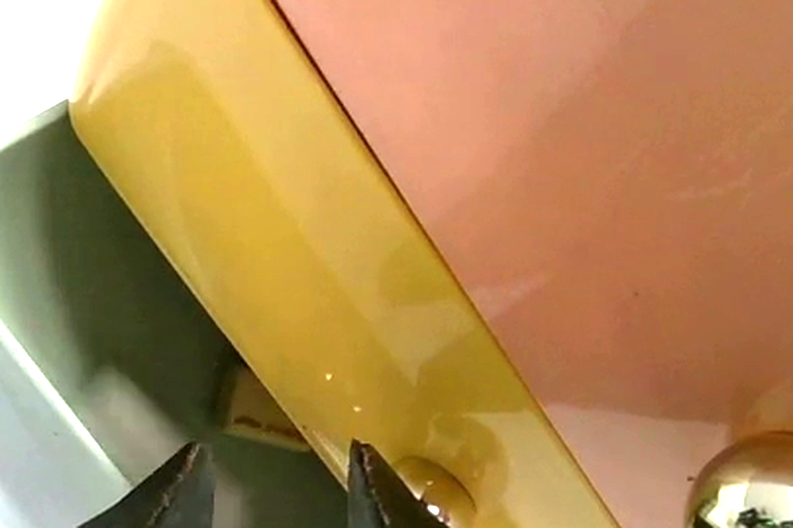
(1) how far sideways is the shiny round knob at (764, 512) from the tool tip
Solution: Probably 63mm to the right.
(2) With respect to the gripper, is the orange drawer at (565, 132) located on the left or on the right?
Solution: Pretty sure it's right.
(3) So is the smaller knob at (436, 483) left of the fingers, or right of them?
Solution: Pretty sure it's right.
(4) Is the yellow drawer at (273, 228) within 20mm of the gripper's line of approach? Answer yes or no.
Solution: No
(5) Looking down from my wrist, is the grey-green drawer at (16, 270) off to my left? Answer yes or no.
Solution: Yes
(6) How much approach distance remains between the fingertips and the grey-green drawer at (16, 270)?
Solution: The grey-green drawer at (16, 270) is 39mm ahead.
